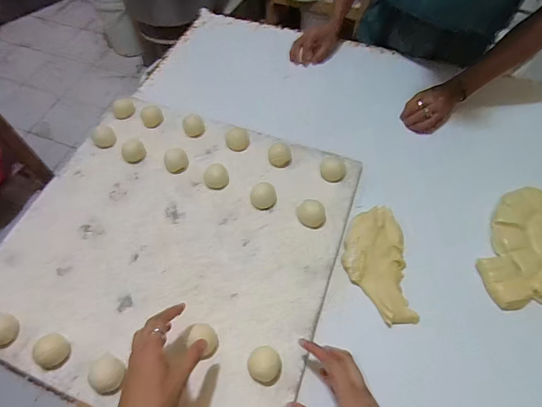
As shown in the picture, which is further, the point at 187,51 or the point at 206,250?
the point at 187,51

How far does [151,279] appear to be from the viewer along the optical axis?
23.01 inches

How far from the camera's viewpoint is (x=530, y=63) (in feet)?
5.847

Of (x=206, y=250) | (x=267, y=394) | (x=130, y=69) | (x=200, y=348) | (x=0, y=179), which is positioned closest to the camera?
(x=200, y=348)

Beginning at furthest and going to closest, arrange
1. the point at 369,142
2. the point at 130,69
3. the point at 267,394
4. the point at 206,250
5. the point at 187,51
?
the point at 130,69
the point at 187,51
the point at 369,142
the point at 206,250
the point at 267,394

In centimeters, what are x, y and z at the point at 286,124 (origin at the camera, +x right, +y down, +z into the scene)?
(3.6, -19.4, 86.0)

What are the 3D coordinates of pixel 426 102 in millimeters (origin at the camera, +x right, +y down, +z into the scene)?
(336, -219, 785)

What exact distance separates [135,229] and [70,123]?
1935 mm

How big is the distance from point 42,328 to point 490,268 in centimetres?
76.4

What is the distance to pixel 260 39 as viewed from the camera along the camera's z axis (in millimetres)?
956

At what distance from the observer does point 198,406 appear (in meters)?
0.493

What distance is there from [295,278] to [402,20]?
70.5cm

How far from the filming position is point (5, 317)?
514 mm

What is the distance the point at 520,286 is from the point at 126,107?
0.860 metres

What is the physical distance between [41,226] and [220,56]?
603 mm

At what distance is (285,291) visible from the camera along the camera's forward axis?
583 mm

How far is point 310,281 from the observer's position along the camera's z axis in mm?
593

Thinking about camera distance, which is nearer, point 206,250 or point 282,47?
point 206,250

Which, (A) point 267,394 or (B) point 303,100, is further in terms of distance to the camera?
(B) point 303,100

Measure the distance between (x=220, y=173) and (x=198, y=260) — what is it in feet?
0.617

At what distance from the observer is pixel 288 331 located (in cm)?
55.0

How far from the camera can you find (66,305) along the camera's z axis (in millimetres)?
550

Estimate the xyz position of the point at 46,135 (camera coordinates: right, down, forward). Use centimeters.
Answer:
(-137.6, -41.5, 202.3)
